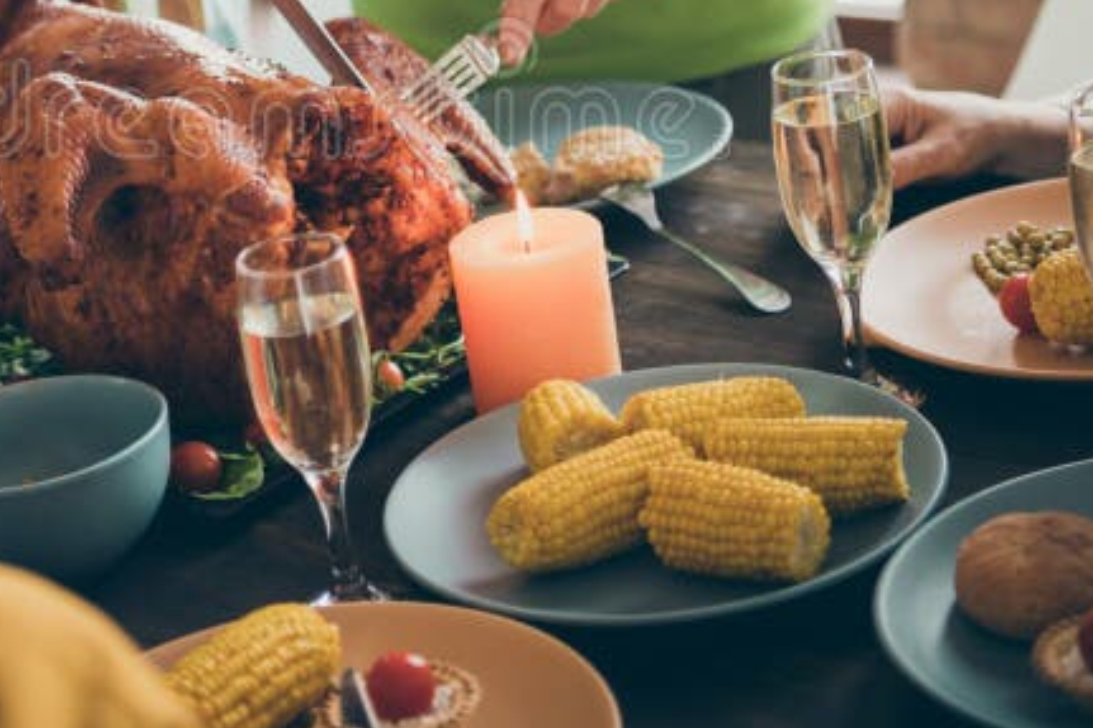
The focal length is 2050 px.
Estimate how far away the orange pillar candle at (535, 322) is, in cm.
151.5
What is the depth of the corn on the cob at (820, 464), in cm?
128.3
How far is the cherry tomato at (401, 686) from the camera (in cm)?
114.4
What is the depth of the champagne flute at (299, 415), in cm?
128.8
